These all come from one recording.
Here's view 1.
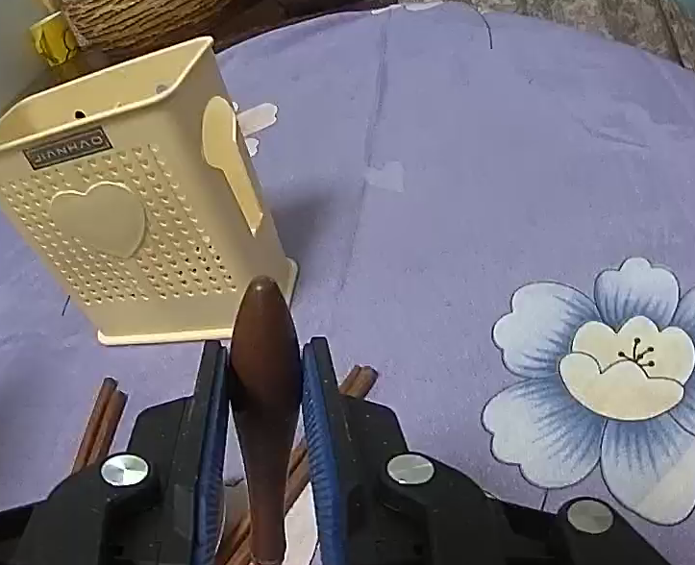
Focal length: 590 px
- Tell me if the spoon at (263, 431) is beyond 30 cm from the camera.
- no
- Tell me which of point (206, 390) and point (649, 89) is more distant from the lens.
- point (649, 89)
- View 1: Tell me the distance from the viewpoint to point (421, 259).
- approx. 34.1 cm
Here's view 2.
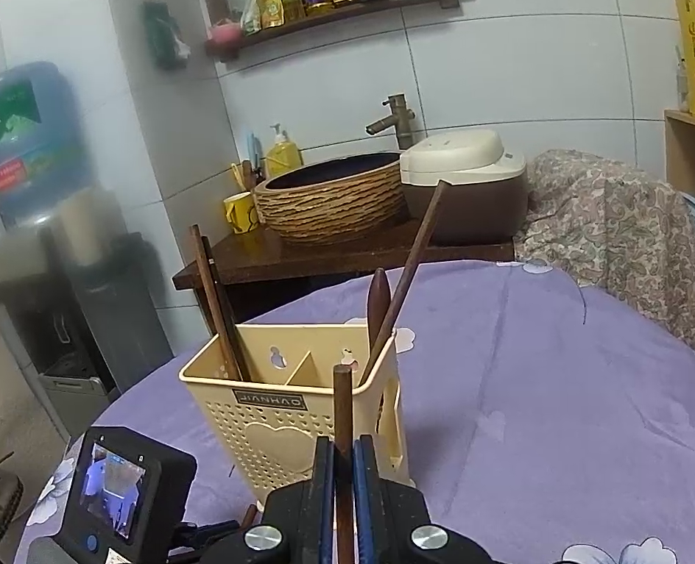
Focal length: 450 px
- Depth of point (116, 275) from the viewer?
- approx. 98.0 cm
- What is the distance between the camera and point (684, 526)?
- approx. 22.9 cm
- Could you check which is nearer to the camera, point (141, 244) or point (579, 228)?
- point (579, 228)
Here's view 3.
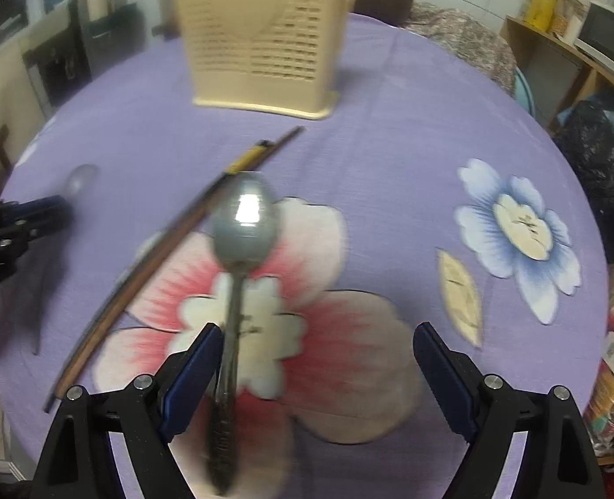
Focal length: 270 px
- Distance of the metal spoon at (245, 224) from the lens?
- approx. 13.2 cm
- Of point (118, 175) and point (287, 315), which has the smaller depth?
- point (287, 315)
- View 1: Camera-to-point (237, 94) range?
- approx. 60.2 cm
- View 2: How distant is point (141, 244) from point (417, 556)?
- approx. 113.1 cm
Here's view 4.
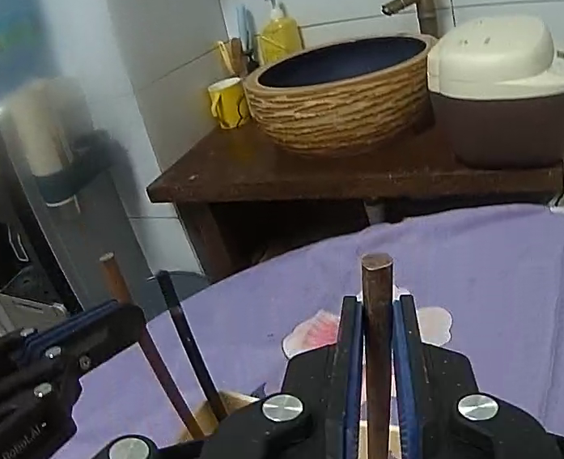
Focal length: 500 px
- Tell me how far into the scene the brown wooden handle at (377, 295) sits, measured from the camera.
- approx. 12.2 cm
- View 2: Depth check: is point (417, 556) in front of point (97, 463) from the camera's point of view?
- yes
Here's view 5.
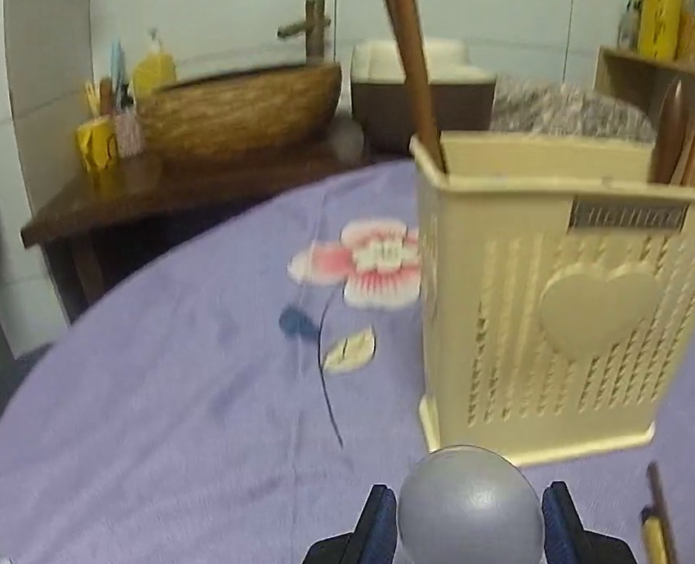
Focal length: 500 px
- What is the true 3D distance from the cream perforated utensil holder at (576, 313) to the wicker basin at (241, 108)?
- approx. 67.6 cm
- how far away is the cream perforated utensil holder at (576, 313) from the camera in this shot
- approx. 18.6 cm
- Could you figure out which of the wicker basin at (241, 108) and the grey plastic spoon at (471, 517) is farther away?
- the wicker basin
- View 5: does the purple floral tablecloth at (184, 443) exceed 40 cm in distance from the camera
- no
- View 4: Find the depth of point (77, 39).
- approx. 94.3 cm
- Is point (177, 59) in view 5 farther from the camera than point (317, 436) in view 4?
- yes
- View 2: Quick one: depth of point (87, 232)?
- approx. 90.2 cm
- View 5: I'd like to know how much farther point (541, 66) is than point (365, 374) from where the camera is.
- approx. 84.3 cm
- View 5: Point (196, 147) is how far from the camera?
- approx. 77.8 cm
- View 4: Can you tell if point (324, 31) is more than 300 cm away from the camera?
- no
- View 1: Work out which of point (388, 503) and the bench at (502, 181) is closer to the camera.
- point (388, 503)
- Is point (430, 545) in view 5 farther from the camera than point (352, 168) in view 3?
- no
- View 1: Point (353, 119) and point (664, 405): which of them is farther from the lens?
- point (353, 119)
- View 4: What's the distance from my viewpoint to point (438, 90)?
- approx. 67.1 cm
